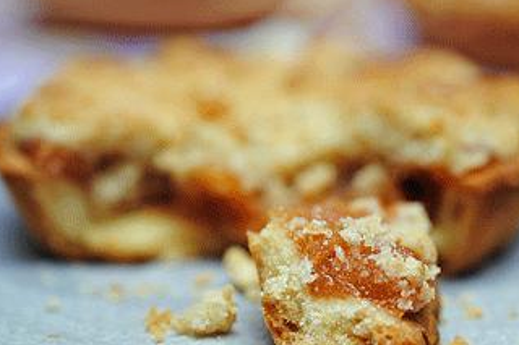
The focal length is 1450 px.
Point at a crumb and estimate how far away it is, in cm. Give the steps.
Location: (208, 315)
Opposite edges: (175, 331), (234, 300)
Apparent size = √((234 - 175)² + (331 - 300)²) = 67 px
Physical size ≈ 1.0 cm
Depth = focal length × physical size / apparent size = 1450 × 1.0 / 67 = 21.6 cm
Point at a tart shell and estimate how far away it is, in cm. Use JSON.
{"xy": [451, 208], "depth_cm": 26.0}
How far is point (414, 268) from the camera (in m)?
0.22
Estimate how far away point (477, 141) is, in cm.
25.9
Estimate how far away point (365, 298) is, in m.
0.22
